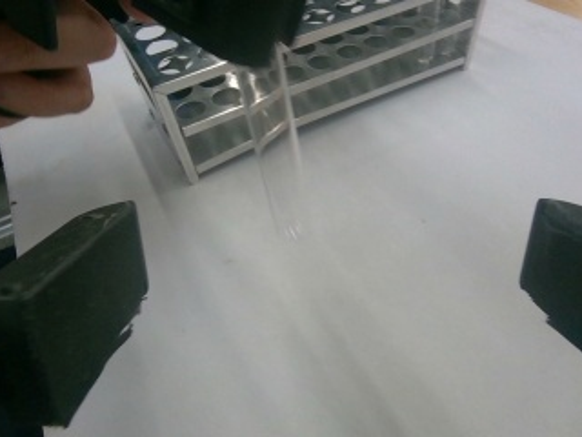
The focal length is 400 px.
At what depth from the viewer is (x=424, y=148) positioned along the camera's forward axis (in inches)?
10.29

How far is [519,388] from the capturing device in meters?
0.161

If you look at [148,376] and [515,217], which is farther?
[515,217]

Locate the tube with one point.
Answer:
(279, 155)

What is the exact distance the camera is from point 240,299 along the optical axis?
20.2 centimetres

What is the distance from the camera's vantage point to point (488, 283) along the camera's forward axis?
193mm

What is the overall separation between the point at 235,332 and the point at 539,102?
266 mm

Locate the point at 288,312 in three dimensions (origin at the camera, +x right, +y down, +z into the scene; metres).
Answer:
(-0.001, 0.046, 0.195)

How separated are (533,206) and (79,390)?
0.236m

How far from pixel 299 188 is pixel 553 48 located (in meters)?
0.264

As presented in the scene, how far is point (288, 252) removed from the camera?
8.59 inches

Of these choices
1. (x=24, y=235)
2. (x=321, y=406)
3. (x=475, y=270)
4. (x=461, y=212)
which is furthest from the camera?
(x=24, y=235)

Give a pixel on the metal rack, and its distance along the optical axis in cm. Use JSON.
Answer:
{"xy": [330, 62], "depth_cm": 26.4}

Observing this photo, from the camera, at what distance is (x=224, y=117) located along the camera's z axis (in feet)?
0.791

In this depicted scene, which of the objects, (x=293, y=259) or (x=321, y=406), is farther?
(x=293, y=259)

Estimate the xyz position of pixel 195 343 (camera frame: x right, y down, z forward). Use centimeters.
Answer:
(-4.5, 6.0, 19.0)

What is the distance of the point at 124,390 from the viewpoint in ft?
0.588

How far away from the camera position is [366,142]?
0.271 meters

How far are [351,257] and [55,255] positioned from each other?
6.38 inches
